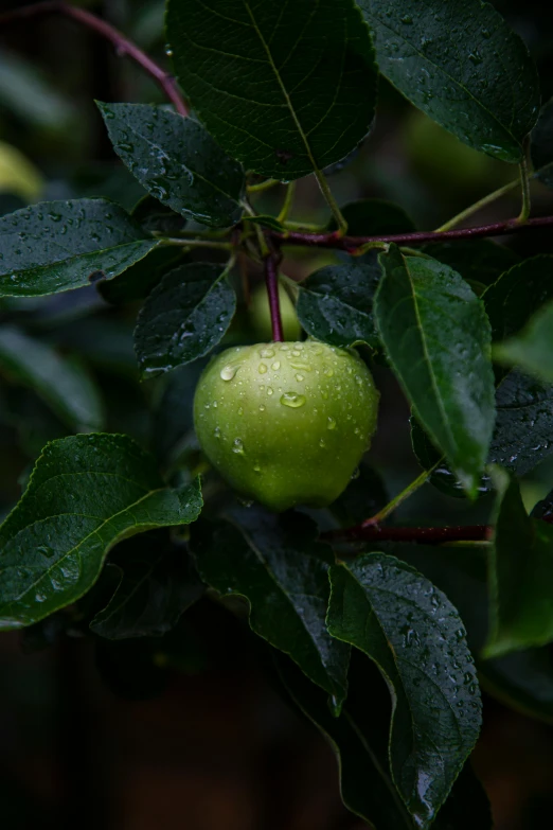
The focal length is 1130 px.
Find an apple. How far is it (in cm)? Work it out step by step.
Position in the image: (285, 421)
Opposite edges: (194, 419), (374, 423)
Span in pixels = sqrt((374 - 194)^2 + (423 - 419)^2) = 180 px
Actual span ≈ 6.3 cm
Distance from the camera = focal length * actual span / span in pixels = 1130 * 6.3 / 180 = 39.5 cm
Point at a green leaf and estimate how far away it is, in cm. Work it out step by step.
Position in the image: (440, 356)
Opposite edges: (397, 248), (474, 492)
Span in pixels = sqrt((474 - 397)^2 + (492 - 248)^2) = 256 px
Actual span ≈ 7.6 cm
Distance from the camera = focal length * actual span / span in pixels = 1130 * 7.6 / 256 = 33.5 cm
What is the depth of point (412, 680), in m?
0.38
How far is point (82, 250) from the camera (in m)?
0.40
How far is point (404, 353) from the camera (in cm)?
33.4
